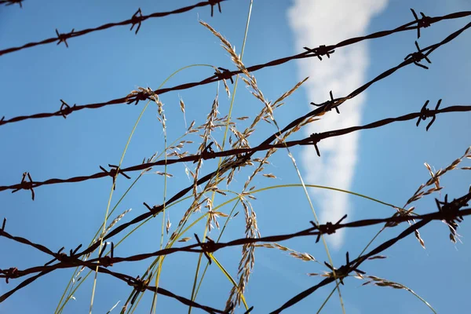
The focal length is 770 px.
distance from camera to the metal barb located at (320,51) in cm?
72.6 centimetres
